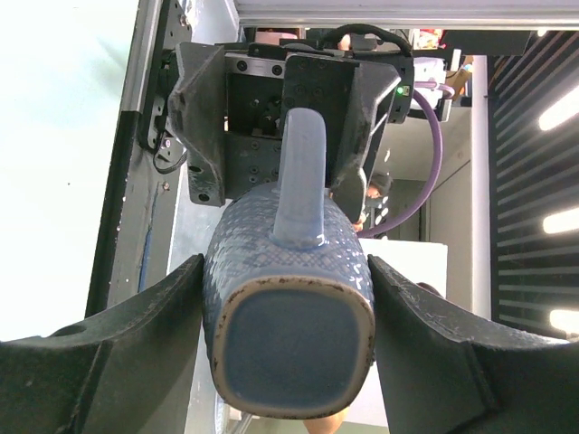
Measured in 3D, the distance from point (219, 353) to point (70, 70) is 301 millimeters.
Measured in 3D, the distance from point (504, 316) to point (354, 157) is 4146 millimeters.
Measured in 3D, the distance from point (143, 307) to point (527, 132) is 4191 millimeters.
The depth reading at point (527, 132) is 3444 millimeters.
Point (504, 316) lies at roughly 3559 millimeters from the camera.
